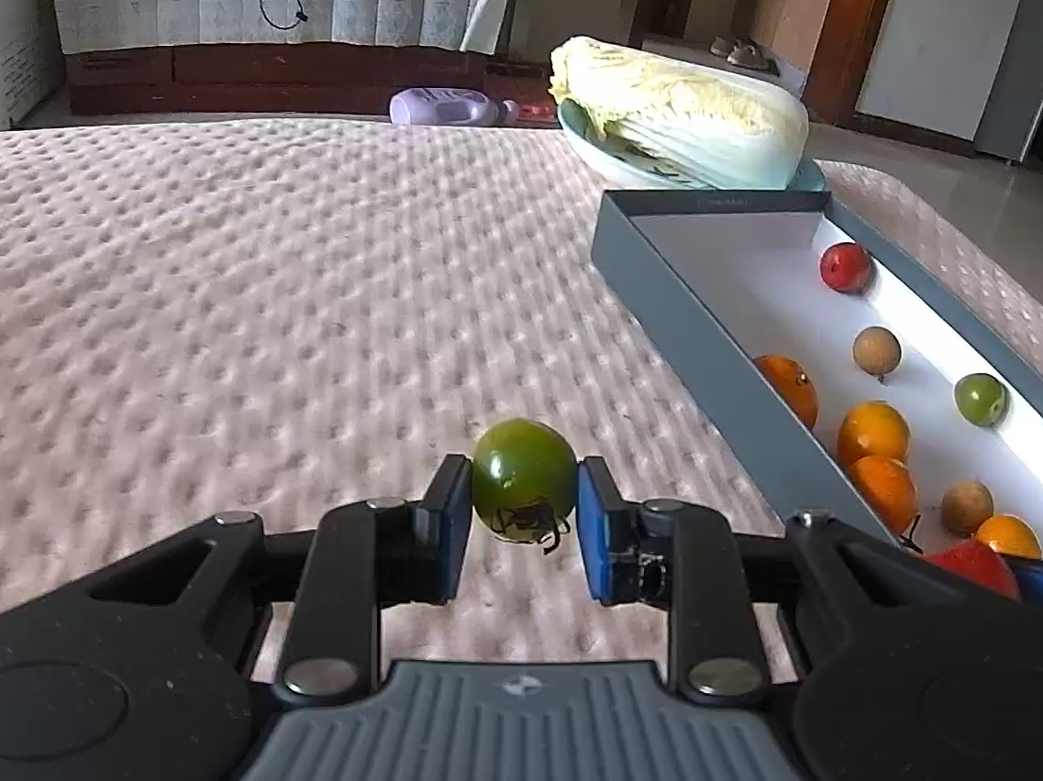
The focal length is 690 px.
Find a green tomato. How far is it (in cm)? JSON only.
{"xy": [523, 490], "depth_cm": 14.6}
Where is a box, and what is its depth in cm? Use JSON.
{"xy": [674, 298], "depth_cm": 30.4}
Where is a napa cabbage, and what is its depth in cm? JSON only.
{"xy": [683, 115], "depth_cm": 45.6}
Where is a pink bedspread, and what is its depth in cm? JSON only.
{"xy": [206, 335], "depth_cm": 28.3}
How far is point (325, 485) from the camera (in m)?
0.230
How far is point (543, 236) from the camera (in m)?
0.397
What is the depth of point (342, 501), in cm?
22.6
